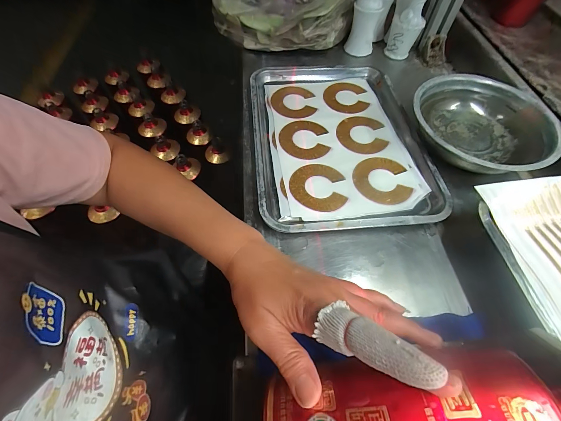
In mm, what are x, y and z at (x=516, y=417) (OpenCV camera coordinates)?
(128, 113, 155)

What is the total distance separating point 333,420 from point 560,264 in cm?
30.5

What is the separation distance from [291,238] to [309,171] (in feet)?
0.37

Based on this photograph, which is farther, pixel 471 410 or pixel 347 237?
pixel 347 237

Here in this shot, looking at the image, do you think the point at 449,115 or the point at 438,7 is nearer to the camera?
the point at 449,115

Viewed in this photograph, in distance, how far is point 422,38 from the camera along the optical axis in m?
0.57

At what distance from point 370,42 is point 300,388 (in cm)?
64.7

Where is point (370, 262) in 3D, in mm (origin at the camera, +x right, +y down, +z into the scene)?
(111, 64, 343)

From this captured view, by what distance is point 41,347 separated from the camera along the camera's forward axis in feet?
0.57

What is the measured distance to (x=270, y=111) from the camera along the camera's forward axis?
1.543ft

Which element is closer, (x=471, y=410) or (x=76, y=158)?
(x=471, y=410)

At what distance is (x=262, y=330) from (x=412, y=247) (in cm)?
24.5

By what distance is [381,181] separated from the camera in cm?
39.9

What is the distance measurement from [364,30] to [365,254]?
47.4 centimetres

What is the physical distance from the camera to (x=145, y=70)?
0.90 meters

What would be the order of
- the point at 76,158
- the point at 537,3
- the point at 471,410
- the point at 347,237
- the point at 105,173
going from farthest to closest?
1. the point at 537,3
2. the point at 347,237
3. the point at 105,173
4. the point at 76,158
5. the point at 471,410

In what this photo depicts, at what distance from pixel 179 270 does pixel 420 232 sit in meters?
0.36

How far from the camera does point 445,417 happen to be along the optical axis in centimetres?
16.0

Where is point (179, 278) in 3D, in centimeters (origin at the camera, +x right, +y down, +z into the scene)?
(-16.3, 10.8, 43.7)

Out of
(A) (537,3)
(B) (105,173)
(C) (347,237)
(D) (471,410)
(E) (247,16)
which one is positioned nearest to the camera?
(D) (471,410)

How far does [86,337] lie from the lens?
22.0 cm

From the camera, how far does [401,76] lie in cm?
59.0

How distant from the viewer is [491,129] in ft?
1.49
